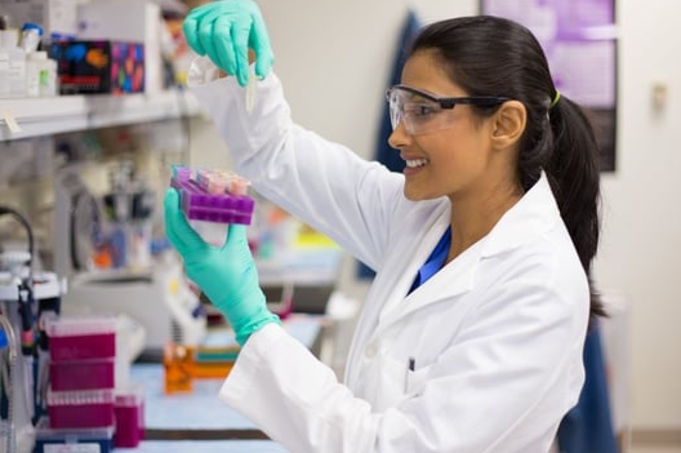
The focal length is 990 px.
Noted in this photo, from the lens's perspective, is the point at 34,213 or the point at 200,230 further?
the point at 34,213

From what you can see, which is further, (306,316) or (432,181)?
(306,316)

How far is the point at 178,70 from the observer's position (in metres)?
3.20

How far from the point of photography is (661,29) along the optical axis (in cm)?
503

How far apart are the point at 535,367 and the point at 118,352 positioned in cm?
107

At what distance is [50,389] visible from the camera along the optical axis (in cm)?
194

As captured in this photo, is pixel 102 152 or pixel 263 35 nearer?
pixel 263 35

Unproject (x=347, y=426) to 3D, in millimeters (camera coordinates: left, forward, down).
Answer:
(-10, 1439, 289)

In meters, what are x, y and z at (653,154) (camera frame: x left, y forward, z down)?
(-1.60, 5.07, -0.37)

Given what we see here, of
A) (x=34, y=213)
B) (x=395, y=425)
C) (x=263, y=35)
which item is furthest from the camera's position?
(x=34, y=213)

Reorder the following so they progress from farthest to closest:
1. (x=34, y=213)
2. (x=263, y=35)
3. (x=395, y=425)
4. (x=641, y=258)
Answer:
(x=641, y=258) > (x=34, y=213) > (x=263, y=35) > (x=395, y=425)

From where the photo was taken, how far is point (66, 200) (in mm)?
2689

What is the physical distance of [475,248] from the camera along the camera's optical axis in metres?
1.65

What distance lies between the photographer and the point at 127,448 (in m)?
2.05

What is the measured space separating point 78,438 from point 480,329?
2.90 ft

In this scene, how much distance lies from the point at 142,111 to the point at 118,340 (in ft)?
2.61

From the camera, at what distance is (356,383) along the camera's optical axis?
169 centimetres

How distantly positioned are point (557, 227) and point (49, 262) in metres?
1.77

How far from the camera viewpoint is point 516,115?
5.43 feet

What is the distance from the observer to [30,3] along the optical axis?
2.14 meters

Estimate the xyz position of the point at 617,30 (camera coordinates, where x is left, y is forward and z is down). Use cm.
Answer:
(-141, 505, -100)

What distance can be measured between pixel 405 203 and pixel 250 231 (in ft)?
6.94

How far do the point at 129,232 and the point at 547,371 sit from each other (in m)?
2.10
